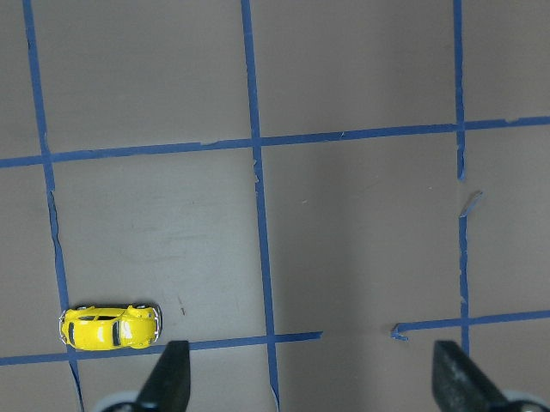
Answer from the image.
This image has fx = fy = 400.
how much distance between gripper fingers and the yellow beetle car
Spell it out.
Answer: three hundred seventy-one millimetres
